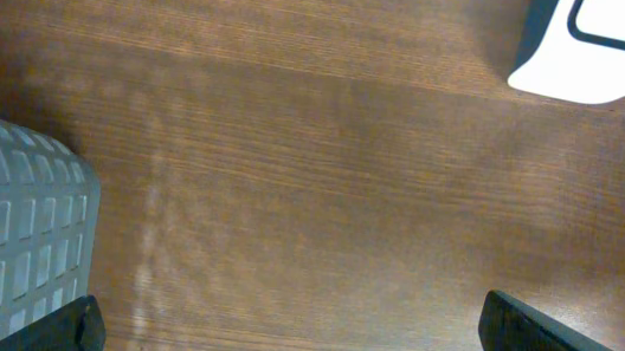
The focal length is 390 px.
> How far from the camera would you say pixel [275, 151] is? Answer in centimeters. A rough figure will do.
35 cm
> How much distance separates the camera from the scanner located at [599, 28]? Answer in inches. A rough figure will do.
11 in
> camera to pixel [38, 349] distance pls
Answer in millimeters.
70 mm
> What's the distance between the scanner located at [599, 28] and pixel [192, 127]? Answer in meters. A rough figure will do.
0.33 m
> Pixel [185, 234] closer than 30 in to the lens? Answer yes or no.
yes
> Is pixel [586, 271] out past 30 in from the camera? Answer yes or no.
no
